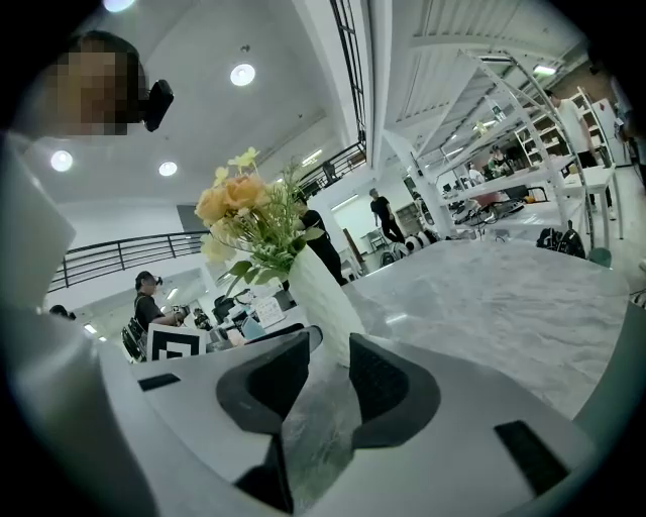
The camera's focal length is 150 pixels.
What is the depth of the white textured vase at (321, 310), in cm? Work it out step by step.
True size ≈ 6.5 cm
Endpoints: (307, 319), (345, 296)
Size in the image = √((345 - 307)² + (319 - 296)²) = 44 px
Distance = focal length × true size / size in the image = 150 × 6.5 / 44 = 22.2 cm
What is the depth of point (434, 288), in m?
0.30
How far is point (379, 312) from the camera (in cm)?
34.2
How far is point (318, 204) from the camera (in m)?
3.73
